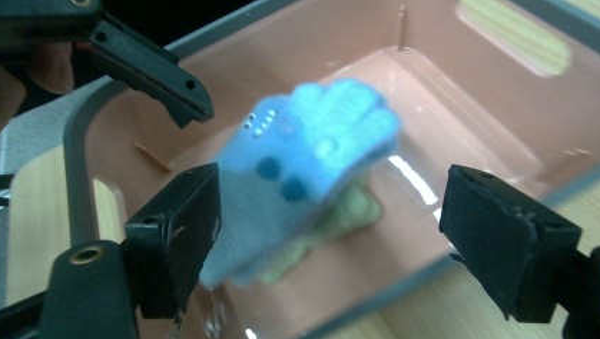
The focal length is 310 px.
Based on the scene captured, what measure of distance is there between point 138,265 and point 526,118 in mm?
227

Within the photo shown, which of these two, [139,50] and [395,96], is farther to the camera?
[395,96]

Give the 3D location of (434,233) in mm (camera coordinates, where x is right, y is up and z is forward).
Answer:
(85, -41, 195)

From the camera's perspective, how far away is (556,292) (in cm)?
6.7

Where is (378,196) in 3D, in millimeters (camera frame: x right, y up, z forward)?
(54, -19, 214)

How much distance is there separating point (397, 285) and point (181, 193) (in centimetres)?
8.1

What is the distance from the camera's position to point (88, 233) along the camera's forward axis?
0.501 ft

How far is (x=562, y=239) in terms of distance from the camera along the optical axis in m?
0.064

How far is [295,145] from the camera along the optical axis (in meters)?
0.164

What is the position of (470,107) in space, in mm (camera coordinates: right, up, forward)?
(126, 46, 229)

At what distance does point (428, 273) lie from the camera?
0.109m

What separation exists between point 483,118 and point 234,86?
0.187 metres

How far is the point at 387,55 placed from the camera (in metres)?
0.272

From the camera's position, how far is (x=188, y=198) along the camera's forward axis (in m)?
0.065

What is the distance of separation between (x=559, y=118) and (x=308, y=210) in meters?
0.153

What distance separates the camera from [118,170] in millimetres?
207

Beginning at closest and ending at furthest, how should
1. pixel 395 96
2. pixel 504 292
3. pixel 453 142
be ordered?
pixel 504 292, pixel 453 142, pixel 395 96

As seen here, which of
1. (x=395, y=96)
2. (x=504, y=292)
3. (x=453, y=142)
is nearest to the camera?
(x=504, y=292)

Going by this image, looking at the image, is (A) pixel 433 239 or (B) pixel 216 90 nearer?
(A) pixel 433 239

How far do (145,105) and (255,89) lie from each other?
0.083 metres

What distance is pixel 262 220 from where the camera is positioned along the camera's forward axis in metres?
0.147

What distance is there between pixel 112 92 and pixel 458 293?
0.819 feet

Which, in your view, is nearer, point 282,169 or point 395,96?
point 282,169
